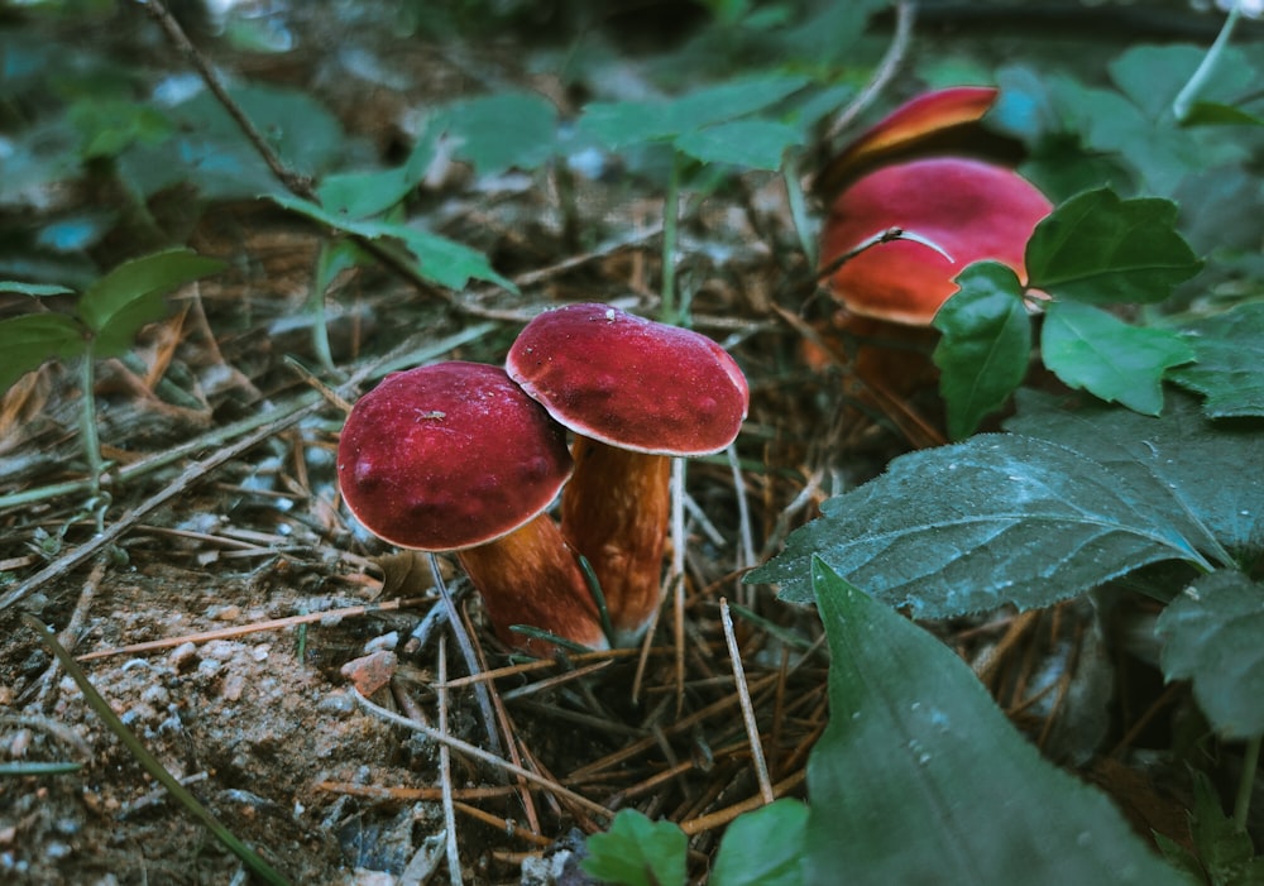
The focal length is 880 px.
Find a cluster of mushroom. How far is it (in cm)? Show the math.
Pixel: (520, 460)
Edge pixels: (364, 525), (747, 396)
Size in pixels = √((747 - 364)² + (525 - 396)²) = 404 px
Real size ≈ 7.4 cm
Depth = focal length × real size / size in pixels = 880 × 7.4 / 404 = 16.1 cm
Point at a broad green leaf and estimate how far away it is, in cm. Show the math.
Pixel: (982, 528)
Edge pixels: (747, 578), (1168, 517)
Size in pixels = √((1168 - 747)² + (578 - 517)²) = 425 px
Real size ≈ 7.3 cm
Depth = focal length × real size / size in pixels = 880 × 7.3 / 425 = 15.1 cm
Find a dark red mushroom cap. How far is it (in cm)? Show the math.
Pixel: (630, 381)
Edge pixels: (513, 343), (743, 416)
Size in pixels = √((743 - 513)² + (416 - 343)²) = 241 px
Real size ≈ 4.4 cm
Depth = focal length × real size / size in pixels = 880 × 4.4 / 241 = 16.1 cm
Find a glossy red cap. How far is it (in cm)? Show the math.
Pixel: (449, 458)
Edge pixels: (338, 465), (565, 448)
Size in pixels = √((565 - 338)² + (465 - 448)²) = 228 px
Real size ≈ 4.0 cm
Depth = focal length × real size / size in pixels = 880 × 4.0 / 228 = 15.4 cm
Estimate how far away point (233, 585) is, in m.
0.186
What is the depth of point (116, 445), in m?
0.223
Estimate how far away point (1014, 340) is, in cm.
19.1
